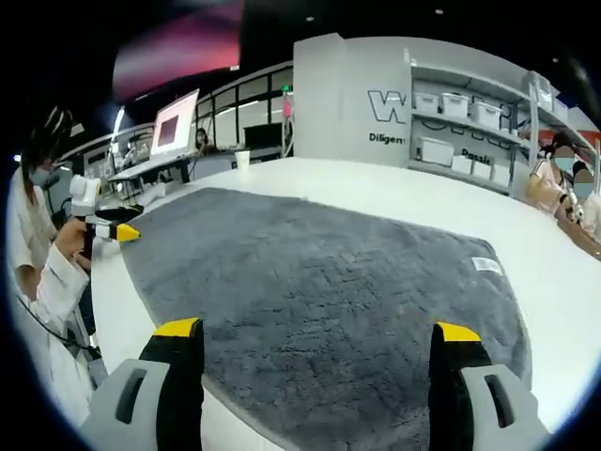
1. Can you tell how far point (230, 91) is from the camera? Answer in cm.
about 370.0 cm
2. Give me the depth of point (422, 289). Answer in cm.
about 17.3 cm
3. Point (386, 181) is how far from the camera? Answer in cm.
about 60.9 cm
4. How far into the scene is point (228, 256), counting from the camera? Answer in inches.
about 9.2 in
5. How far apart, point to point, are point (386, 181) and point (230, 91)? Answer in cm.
about 510.0 cm
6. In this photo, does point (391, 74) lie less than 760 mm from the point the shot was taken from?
nope
